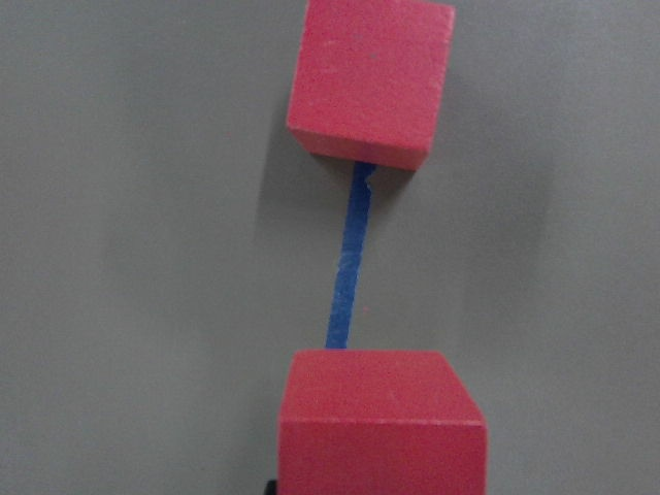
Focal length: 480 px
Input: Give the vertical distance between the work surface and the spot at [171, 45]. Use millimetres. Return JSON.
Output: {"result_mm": 0}
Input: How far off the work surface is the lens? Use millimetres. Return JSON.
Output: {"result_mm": 214}
